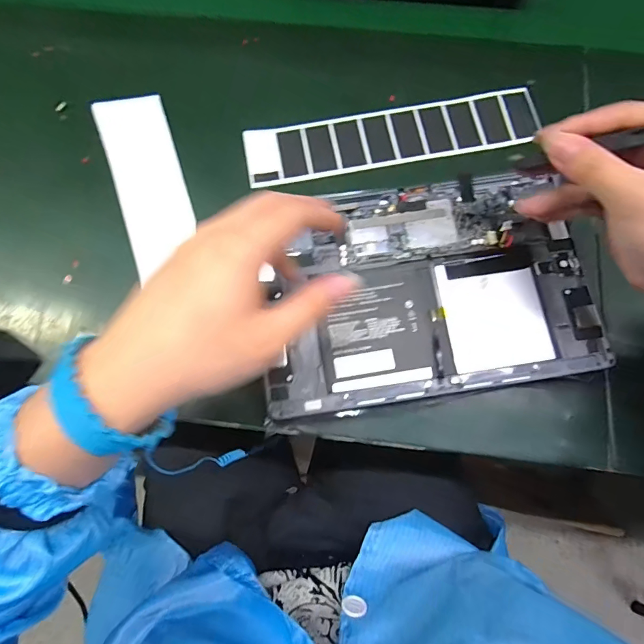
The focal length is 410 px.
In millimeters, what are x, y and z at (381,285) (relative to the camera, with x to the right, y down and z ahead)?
(46, -28, 320)

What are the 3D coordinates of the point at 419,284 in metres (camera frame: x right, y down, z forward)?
(0.076, -0.029, 0.320)

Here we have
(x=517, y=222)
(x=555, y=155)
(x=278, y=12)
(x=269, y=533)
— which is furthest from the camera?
(x=278, y=12)

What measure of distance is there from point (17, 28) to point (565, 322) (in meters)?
0.59

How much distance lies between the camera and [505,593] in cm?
27.8

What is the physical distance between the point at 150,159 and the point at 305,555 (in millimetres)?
409

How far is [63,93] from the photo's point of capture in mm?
401

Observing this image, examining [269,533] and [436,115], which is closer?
[436,115]

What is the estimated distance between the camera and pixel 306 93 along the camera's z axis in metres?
0.45

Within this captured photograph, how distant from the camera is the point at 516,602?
0.879 feet

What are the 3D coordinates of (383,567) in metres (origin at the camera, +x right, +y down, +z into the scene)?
(0.053, 0.213, 0.358)

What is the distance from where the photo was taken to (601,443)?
12.44 inches

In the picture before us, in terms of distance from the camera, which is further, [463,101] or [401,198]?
[463,101]

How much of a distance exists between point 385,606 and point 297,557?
11.8 cm

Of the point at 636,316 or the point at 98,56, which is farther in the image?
the point at 98,56

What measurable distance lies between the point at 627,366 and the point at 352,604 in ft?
0.95

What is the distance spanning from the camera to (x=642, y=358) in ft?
1.07

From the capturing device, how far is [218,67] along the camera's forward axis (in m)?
0.42

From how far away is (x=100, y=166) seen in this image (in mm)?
377

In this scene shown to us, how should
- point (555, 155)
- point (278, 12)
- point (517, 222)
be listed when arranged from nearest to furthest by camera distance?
point (555, 155) → point (517, 222) → point (278, 12)

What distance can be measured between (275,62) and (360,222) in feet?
0.75

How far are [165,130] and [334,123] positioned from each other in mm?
157

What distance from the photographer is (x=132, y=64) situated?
40.8 centimetres
